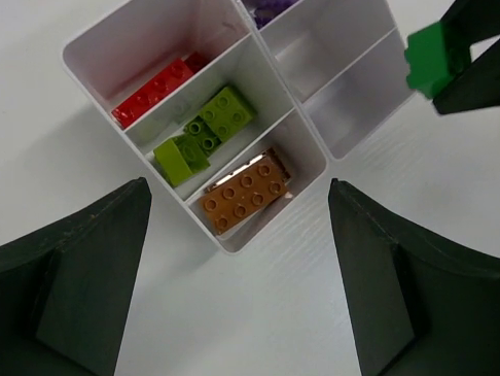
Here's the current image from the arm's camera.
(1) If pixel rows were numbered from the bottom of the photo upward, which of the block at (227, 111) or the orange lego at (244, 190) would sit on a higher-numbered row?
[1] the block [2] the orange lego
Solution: [1]
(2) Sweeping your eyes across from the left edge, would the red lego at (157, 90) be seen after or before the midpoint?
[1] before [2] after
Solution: [1]
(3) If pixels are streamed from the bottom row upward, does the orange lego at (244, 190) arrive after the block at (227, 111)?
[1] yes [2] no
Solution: [2]
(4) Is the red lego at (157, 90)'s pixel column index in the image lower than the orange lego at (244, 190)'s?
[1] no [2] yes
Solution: [2]
